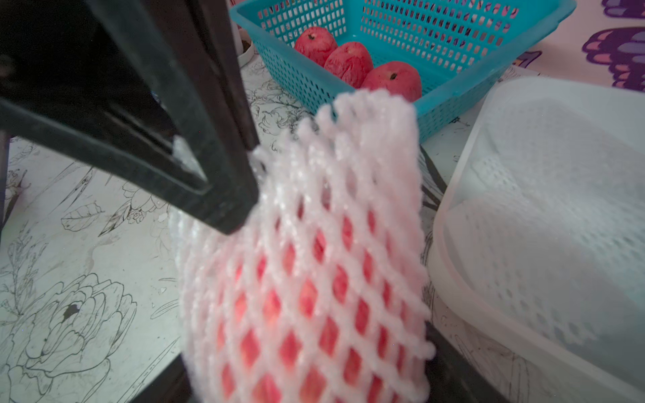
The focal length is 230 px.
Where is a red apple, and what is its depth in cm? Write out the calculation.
Location: (395, 76)
Opposite edges: (370, 71), (421, 86)
Span in pixels = sqrt((421 - 370)^2 + (86 - 71)^2) = 53 px
Physical span ≈ 5.7 cm
Depth = focal length * physical span / span in pixels = 230 * 5.7 / 53 = 24.7 cm
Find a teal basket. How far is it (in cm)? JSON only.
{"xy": [460, 39], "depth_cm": 31.0}
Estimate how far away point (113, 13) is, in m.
0.041
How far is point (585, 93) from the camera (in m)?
0.216
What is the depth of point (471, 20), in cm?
29.5
